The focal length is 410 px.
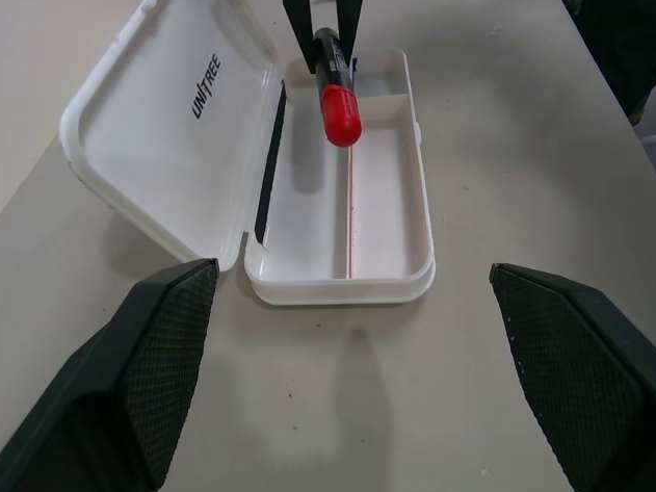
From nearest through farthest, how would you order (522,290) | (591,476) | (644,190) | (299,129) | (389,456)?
(591,476) < (522,290) < (389,456) < (644,190) < (299,129)

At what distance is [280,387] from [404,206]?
11.1 centimetres

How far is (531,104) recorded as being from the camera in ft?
0.849

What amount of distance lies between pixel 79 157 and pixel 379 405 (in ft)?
0.456

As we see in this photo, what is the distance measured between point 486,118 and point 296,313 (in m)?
0.172

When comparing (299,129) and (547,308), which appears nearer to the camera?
(547,308)

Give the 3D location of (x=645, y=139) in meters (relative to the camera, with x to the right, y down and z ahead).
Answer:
(0.177, -0.059, 0.227)

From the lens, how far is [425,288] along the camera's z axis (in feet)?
0.598

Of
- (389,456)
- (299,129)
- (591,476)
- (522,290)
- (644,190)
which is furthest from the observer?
(299,129)

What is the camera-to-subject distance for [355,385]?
0.168 meters

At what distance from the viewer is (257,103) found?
263 millimetres

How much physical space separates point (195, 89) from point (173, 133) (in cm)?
3.6

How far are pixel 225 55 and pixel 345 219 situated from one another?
12.1 centimetres

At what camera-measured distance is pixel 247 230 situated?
209 millimetres

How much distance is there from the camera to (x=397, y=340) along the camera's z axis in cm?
17.6

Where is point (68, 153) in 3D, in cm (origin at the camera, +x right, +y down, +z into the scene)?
(-8.3, -3.0, 13.0)

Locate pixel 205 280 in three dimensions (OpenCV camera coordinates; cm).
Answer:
(-2.8, 0.8, 9.5)

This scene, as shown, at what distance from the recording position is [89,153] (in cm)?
13.5

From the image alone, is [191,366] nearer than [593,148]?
Yes

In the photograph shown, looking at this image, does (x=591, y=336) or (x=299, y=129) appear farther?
(x=299, y=129)

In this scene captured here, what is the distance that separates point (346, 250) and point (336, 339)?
4.5cm

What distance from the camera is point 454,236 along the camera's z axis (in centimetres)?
20.2

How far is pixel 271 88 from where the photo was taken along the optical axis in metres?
0.283
